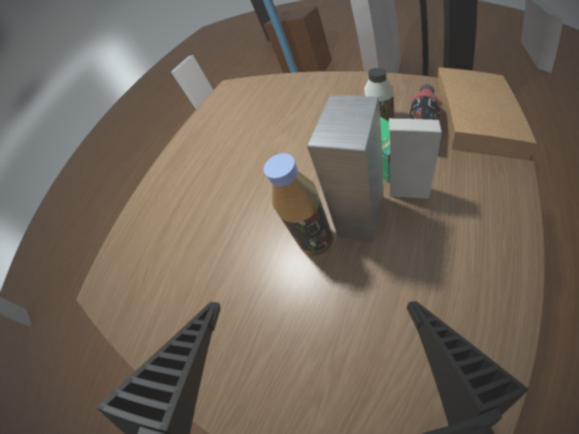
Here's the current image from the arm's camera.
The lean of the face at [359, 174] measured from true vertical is 0 degrees.
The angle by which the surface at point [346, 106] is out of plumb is 90 degrees.
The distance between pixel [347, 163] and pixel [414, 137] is 106 mm.
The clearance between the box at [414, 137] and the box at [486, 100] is 97 mm.
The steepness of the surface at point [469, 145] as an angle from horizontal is 90 degrees.
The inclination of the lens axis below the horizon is 54 degrees.
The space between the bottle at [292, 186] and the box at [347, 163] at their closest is 6 mm.
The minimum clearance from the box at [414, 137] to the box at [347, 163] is 9 mm.
